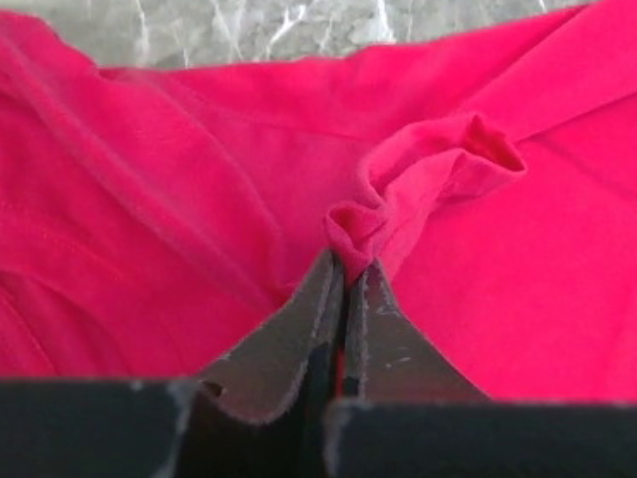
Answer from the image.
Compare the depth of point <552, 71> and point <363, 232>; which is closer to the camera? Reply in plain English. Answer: I'd say point <363, 232>.
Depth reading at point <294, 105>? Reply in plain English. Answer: The camera is 0.314 meters from point <294, 105>.
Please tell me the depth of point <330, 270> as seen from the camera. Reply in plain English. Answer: That's 0.131 meters.
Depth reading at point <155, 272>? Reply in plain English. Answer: Maybe 0.285 meters.
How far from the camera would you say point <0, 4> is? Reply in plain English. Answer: Approximately 0.281 meters.
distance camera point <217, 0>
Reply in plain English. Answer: About 0.313 meters.
